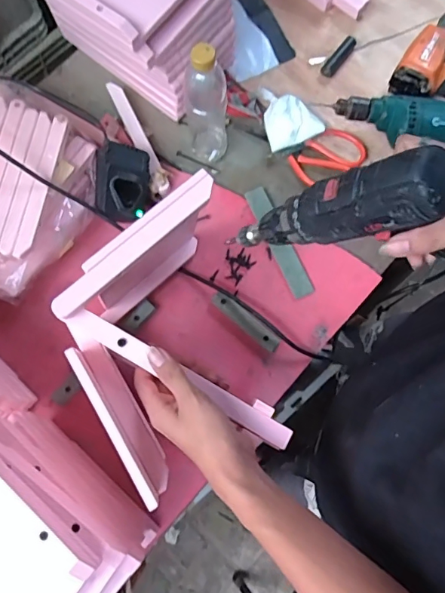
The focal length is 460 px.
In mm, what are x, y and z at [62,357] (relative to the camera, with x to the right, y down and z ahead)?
(-219, 83, 631)

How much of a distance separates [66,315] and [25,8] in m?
0.65

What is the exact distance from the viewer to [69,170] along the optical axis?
1.995 ft

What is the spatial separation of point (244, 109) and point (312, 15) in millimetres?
211

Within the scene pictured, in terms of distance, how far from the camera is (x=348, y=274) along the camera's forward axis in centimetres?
64.0

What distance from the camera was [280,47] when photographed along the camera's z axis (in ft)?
2.43

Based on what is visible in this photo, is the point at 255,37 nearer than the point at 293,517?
No

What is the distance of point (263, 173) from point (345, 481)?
44.2 cm

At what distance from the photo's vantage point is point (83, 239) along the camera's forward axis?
64.5 centimetres

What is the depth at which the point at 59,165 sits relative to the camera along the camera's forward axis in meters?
0.60

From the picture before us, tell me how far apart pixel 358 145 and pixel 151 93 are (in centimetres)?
32.3

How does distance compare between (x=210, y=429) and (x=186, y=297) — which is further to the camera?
(x=186, y=297)

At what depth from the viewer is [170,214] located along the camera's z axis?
45.4 cm

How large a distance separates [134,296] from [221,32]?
1.261 feet

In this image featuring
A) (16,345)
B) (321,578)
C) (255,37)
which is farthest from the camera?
(255,37)

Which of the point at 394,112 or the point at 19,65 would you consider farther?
the point at 19,65

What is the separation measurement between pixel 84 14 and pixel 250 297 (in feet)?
1.33

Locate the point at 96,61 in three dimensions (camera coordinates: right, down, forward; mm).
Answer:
(-198, -370, 730)

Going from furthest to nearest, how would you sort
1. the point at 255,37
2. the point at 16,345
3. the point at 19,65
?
the point at 19,65, the point at 255,37, the point at 16,345

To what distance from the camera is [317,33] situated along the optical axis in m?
0.74

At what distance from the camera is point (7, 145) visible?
58.3 cm

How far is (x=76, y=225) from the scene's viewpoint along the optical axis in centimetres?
62.9

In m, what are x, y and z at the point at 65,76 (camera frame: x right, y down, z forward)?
(-0.244, -0.342, 0.721)
